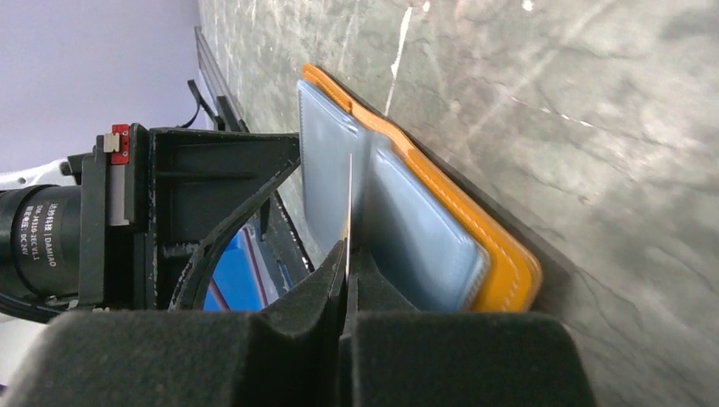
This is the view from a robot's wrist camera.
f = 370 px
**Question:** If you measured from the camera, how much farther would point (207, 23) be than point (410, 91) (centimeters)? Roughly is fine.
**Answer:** 36

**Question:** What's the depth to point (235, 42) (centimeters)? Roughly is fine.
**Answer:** 35

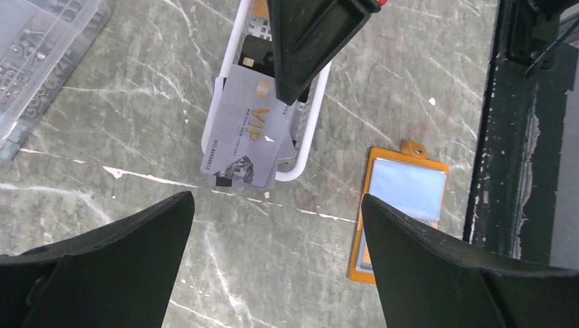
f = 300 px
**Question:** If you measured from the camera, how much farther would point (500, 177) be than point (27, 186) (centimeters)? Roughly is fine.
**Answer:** 9

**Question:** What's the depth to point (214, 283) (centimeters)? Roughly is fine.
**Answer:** 32

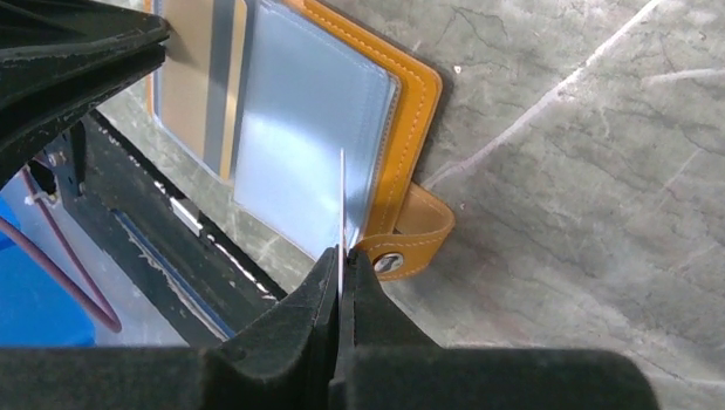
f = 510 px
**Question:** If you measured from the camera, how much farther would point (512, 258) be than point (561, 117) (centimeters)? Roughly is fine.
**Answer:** 3

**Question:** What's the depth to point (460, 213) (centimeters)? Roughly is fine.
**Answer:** 17

